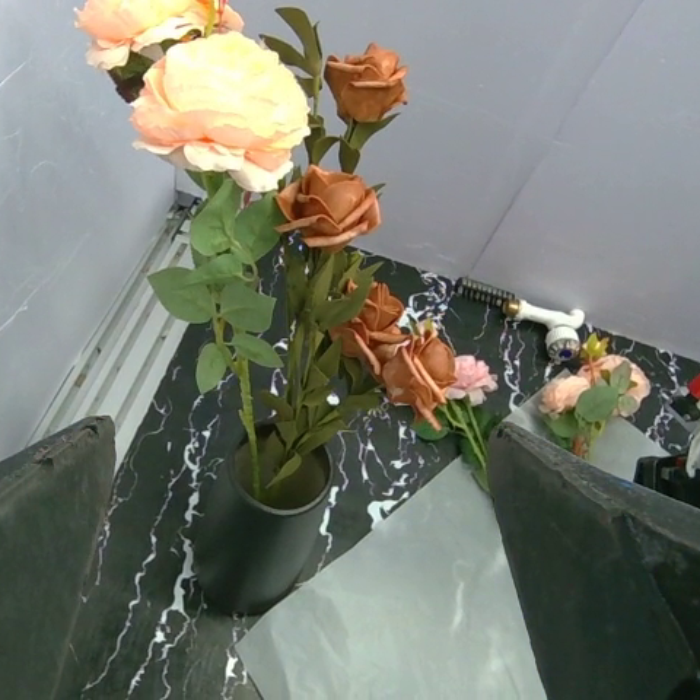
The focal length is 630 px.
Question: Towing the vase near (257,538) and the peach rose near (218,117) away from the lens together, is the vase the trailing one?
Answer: no

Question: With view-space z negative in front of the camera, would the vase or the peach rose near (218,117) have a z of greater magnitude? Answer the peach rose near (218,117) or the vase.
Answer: the vase

